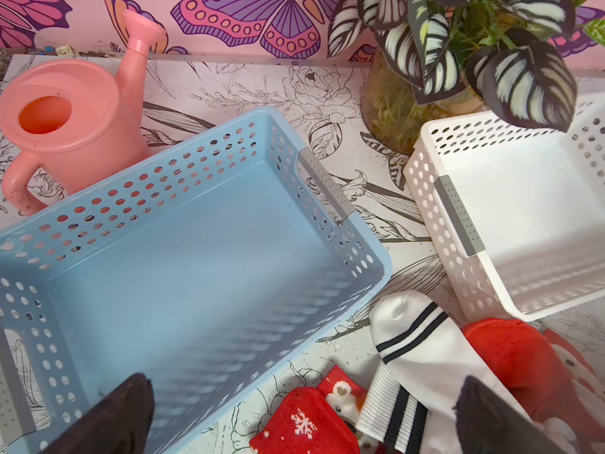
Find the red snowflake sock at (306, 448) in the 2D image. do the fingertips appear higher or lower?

Higher.

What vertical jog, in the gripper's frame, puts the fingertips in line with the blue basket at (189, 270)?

Down: 4.4 inches.

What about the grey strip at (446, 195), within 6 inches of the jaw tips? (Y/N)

N.

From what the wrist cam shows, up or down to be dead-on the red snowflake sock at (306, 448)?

Down.

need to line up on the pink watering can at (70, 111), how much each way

Left: 8.1 inches; up: 1.7 inches.

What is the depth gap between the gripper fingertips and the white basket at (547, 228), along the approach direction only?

Roughly 11.6 inches.

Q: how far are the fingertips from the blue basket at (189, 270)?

Roughly 10.6 inches.

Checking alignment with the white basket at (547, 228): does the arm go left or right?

Right.

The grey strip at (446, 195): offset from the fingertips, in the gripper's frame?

Right: 5.7 inches; down: 1.4 inches; forward: 8.9 inches.

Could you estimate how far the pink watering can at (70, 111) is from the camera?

Roughly 10.7 inches.

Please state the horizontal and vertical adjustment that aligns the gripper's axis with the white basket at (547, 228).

Right: 12.6 inches; down: 4.2 inches.

